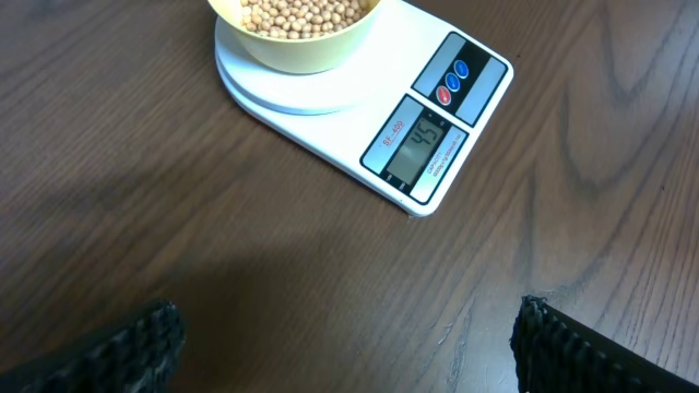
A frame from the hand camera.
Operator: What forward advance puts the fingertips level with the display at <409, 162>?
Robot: ~16.1 cm
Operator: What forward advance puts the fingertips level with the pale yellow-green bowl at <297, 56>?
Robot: ~16.1 cm
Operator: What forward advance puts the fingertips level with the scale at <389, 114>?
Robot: ~18.4 cm
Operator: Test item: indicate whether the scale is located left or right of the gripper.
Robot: Right
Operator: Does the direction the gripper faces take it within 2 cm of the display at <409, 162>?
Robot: Nope
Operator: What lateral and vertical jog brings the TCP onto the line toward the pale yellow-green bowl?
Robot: Left by 3.2 cm / up by 5.4 cm
